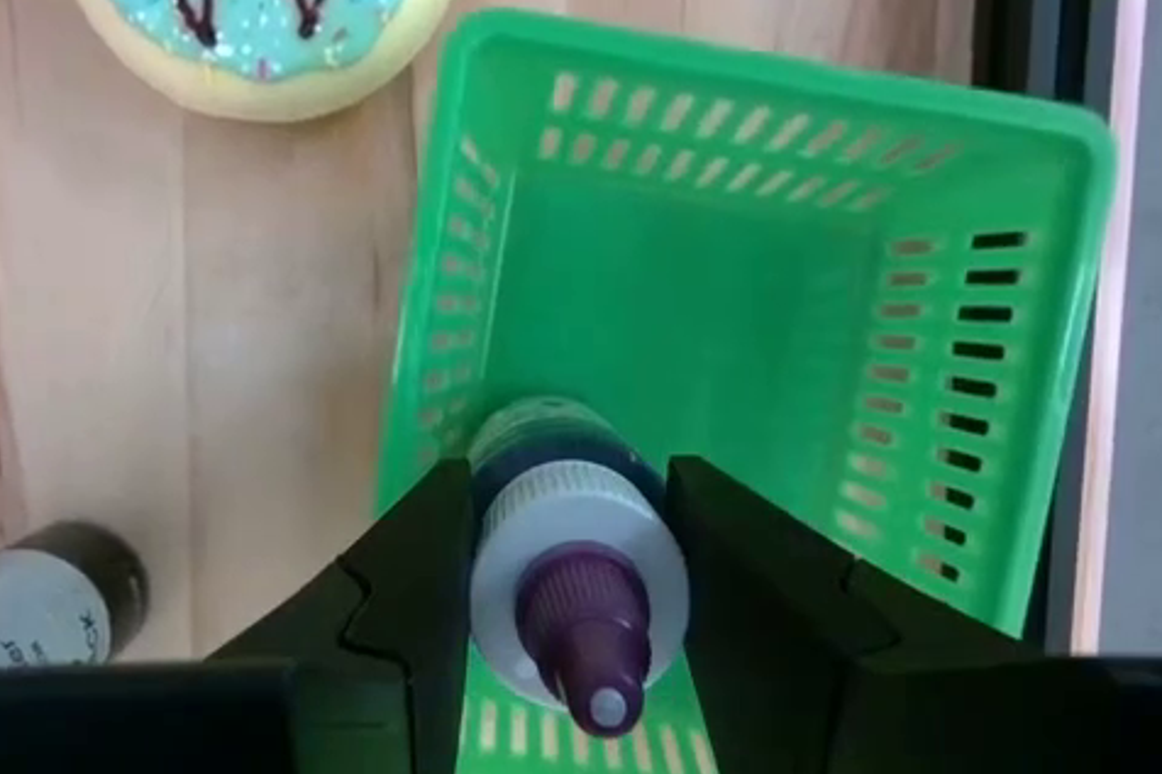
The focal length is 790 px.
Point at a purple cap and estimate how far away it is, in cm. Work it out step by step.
Pixel: (582, 606)
Edges: (522, 643), (649, 636)
Span in the image = sqrt((649 - 522)**2 + (643 - 636)**2) = 127 px
Real span ~ 1.4 cm
Depth = focal length * real span / span in the image = 790 * 1.4 / 127 = 8.7 cm
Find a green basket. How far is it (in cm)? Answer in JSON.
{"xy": [755, 250], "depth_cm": 18.5}
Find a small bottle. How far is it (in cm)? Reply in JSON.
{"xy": [45, 606], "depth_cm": 15.2}
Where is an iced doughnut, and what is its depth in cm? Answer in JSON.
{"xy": [267, 32], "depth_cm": 15.1}
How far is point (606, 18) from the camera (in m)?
0.18
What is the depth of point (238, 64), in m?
0.15
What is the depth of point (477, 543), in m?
0.10
